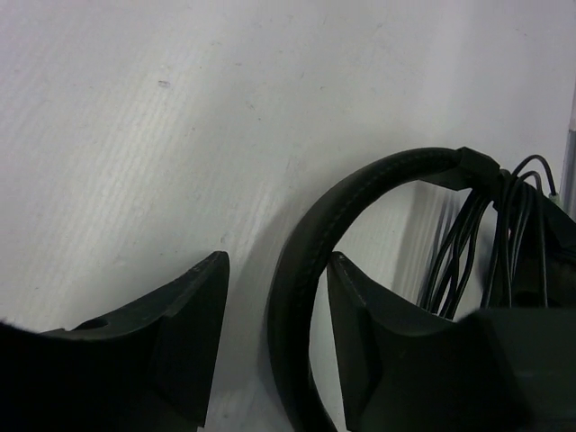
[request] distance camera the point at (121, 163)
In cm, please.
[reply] around 13.8 centimetres
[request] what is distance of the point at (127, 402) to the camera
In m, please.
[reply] around 0.064 metres
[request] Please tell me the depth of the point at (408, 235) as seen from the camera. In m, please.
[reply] around 0.191 metres
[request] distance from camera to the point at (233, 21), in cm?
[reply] around 16.3 centimetres
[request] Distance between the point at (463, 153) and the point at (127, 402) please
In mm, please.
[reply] around 163 millimetres
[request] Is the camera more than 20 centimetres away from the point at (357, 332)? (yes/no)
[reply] no
